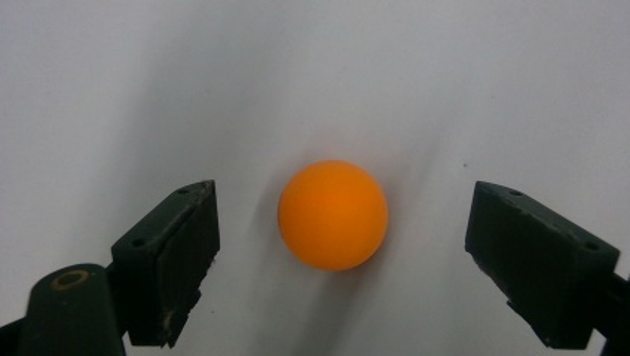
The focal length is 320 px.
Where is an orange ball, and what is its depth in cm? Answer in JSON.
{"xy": [333, 203], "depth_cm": 10.6}
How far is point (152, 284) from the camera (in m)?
0.07
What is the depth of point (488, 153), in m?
0.14
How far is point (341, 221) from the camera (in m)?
0.11
